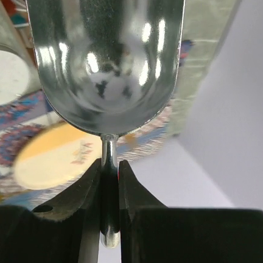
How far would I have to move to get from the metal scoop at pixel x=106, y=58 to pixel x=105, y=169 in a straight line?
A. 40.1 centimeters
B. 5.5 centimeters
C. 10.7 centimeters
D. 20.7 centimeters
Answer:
B. 5.5 centimeters
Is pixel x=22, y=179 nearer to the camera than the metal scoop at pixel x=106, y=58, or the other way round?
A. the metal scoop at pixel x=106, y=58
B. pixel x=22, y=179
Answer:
A. the metal scoop at pixel x=106, y=58
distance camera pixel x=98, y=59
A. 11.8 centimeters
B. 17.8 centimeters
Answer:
A. 11.8 centimeters
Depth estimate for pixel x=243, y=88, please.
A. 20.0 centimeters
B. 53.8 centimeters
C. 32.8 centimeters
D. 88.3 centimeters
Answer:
B. 53.8 centimeters
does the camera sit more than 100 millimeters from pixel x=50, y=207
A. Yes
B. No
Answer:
B. No
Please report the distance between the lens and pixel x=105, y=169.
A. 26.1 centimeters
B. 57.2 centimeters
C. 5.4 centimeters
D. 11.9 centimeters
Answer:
D. 11.9 centimeters
